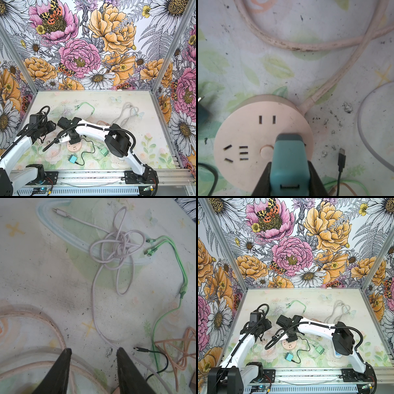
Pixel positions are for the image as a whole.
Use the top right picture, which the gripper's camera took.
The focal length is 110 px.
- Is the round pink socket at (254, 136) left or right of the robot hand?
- Pretty sure it's left.
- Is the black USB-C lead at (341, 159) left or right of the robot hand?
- Pretty sure it's right.
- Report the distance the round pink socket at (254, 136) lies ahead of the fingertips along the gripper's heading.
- Close to 0.6 inches.
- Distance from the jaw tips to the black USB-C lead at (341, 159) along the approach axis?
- Approx. 1.8 inches.
